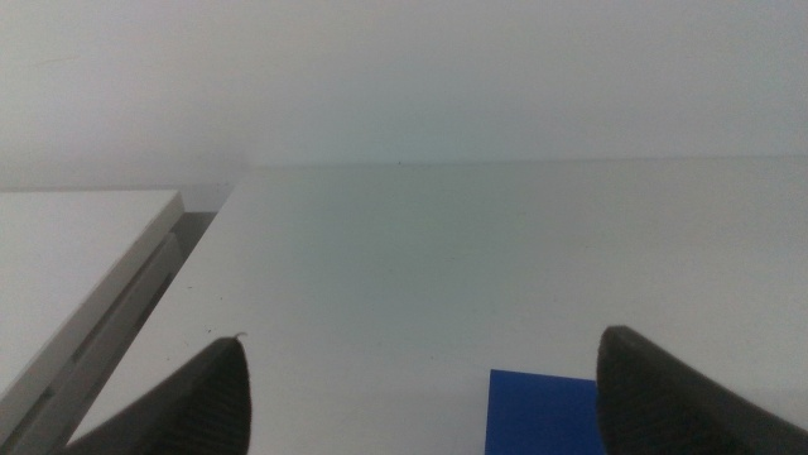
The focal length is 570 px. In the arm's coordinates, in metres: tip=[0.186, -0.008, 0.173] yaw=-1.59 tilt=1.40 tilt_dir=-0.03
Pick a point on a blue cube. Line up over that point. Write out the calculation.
Blue cube: at (543, 413)
Going straight down, the gripper lands: below the picture
Gap right in the picture ≈ 0.063 m
Gap up in the picture ≈ 0.096 m
Picture right, in the arm's axes = (cos(yaw), sin(yaw)) = (cos(-1.59), sin(-1.59)) = (-0.019, -1.000)
Picture up, in the arm's axes = (-sin(yaw), cos(yaw)) = (1.000, -0.019)
Move = gap right × picture right + gap up × picture up = 0.063 × (-0.019, -1.000) + 0.096 × (1.000, -0.019) = (0.095, -0.065) m
Goal = tip + move = (0.186, -0.008) + (0.095, -0.065) = (0.281, -0.073) m
Distance to move = √(0.095² + (-0.065)²) = 0.115 m
Lined up before the move (within 0.02 m)? 0.115 ≥ 0.02, so no
